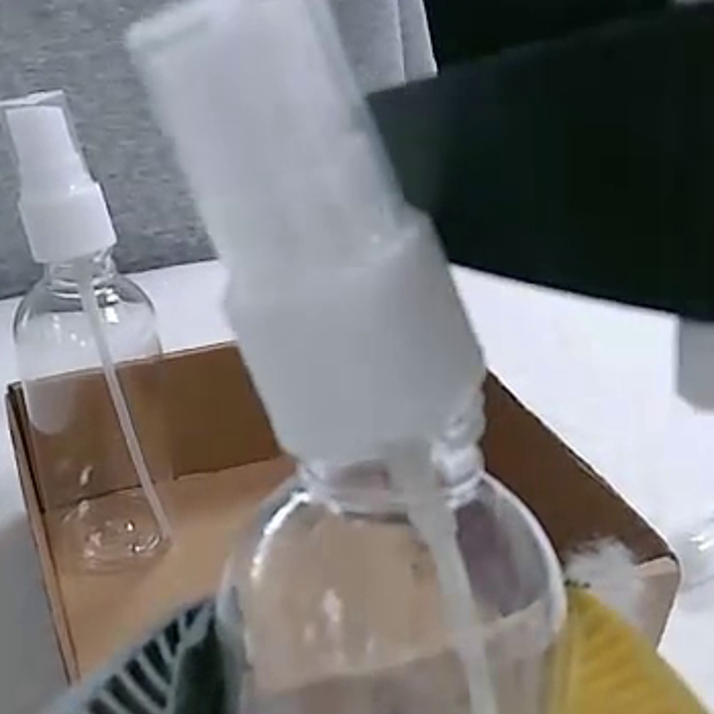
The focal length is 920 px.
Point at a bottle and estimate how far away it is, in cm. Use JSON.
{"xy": [86, 319], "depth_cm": 25.6}
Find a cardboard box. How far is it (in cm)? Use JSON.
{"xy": [205, 431], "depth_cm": 33.6}
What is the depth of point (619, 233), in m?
0.079
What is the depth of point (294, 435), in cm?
9.7
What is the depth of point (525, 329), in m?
0.443
